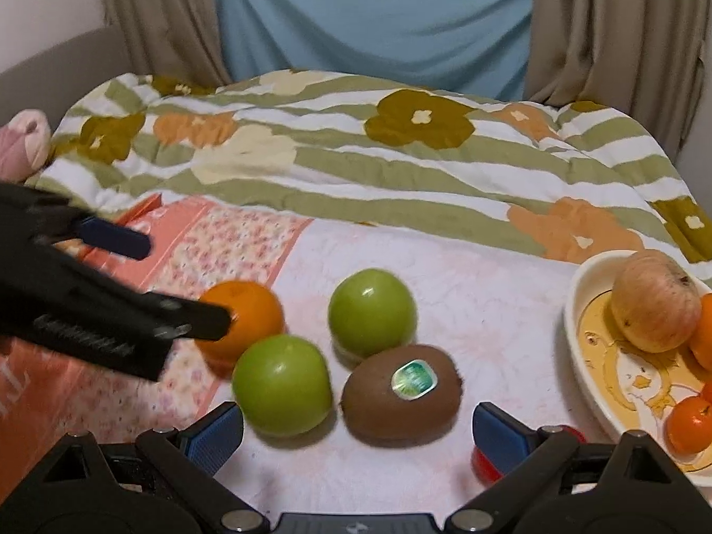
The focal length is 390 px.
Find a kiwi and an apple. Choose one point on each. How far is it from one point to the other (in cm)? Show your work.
Kiwi: at (401, 393), depth ~ 18.6 cm
Apple: at (656, 302), depth ~ 19.3 cm
Gap across the image ~ 17.4 cm
Depth gap = 19.3 - 18.6 = 0.7 cm
Straight-line distance = sqrt(gap across the image**2 + depth gap**2) = sqrt(17.4**2 + 0.7**2) = 17.4 cm
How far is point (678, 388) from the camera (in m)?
0.206
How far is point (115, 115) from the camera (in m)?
0.885
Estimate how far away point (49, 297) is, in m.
0.091
